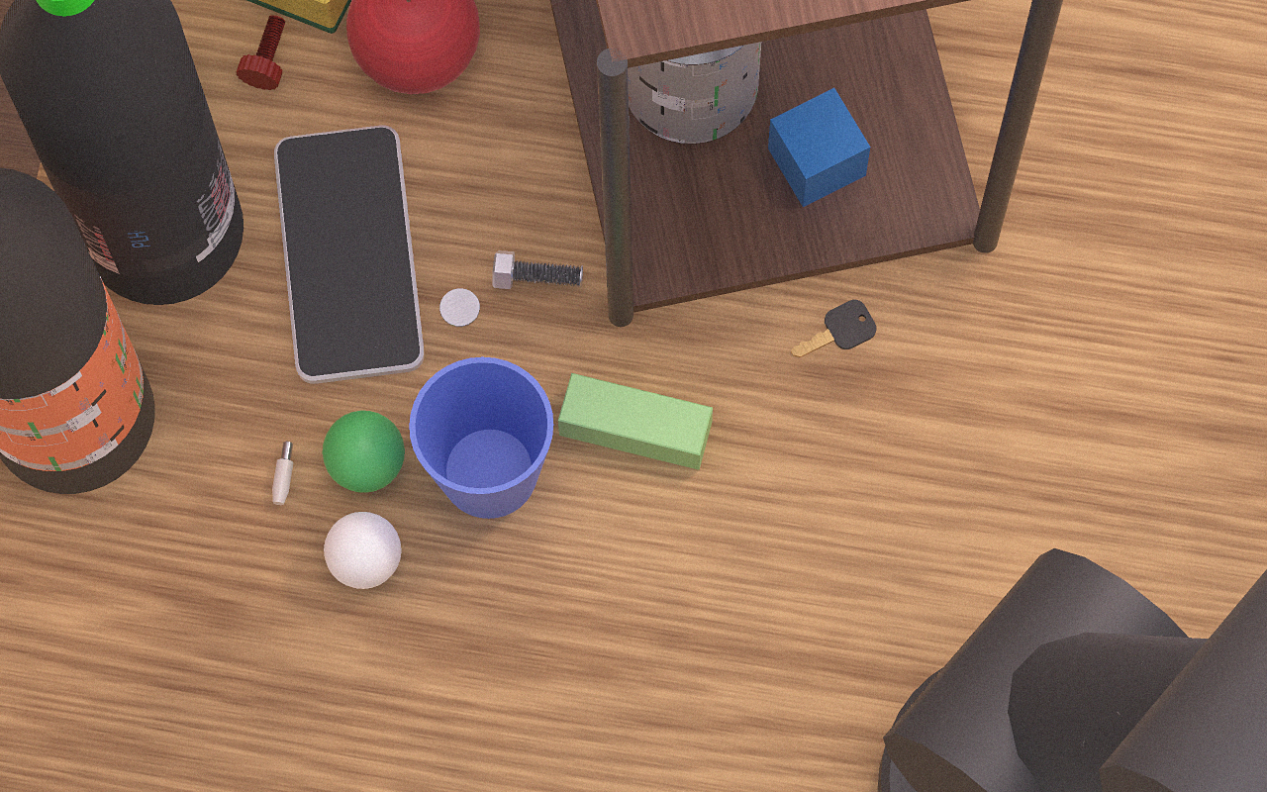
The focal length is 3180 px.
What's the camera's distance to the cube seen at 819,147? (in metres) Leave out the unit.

1.68

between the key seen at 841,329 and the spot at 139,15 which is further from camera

key seen at 841,329

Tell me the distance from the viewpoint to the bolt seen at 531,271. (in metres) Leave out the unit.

1.70

